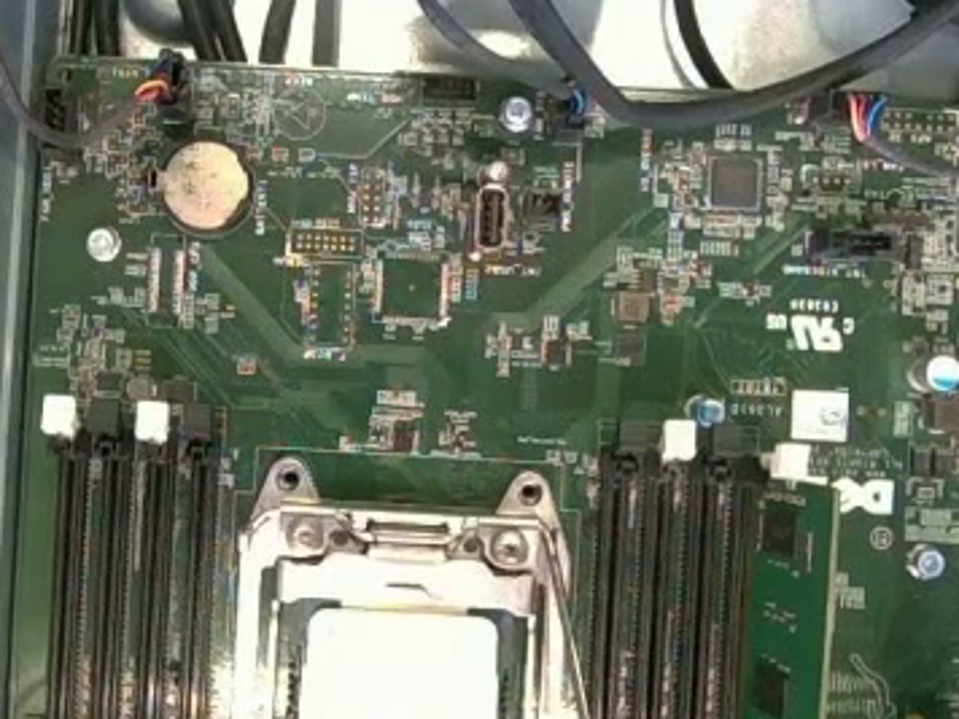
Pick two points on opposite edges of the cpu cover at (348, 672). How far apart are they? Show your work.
Physical span ≈ 7.5 cm
Endpoints: (234, 667), (562, 683)
Span in pixels = √((562 - 234)² + (683 - 667)²) = 328 px
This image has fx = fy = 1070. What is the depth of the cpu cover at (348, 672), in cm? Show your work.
Depth = focal length × physical span / span in pixels = 1070 × 7.5 / 328 = 24.5 cm
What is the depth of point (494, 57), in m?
0.25
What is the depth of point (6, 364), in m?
0.24
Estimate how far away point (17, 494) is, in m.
0.25
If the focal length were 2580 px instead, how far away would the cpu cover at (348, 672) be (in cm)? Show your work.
Depth = focal length × physical span / span in pixels = 2580 × 7.5 / 328 = 59.0 cm
